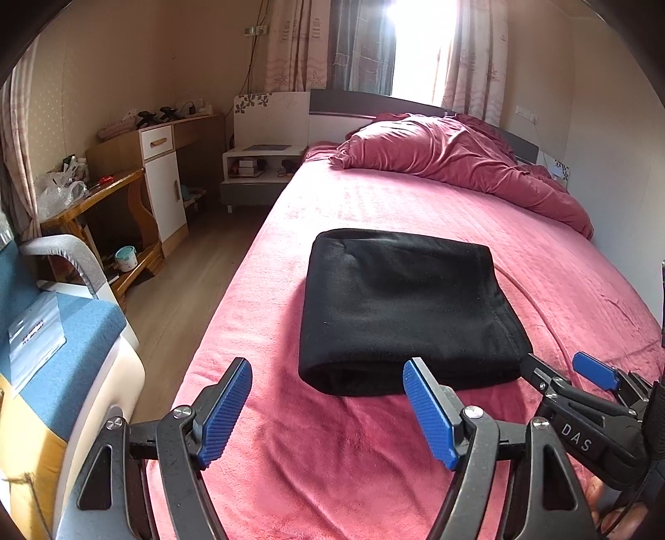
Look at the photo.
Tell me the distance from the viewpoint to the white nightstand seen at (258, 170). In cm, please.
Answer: 159.6
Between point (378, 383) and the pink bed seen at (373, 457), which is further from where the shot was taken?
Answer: point (378, 383)
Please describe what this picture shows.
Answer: A bedroom with a folded black cloth on a pink bed, with gripper jaws in the foreground and wooden furniture on the left.
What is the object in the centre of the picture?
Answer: It is a folded piece of black fabric.
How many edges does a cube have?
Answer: A cube has twelve edges.
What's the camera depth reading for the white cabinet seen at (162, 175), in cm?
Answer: 107.1
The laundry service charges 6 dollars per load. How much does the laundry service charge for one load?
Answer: It charges 6 dollars per load.
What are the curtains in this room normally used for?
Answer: Blocking light and giving privacy
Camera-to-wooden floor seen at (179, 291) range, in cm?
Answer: 105.4
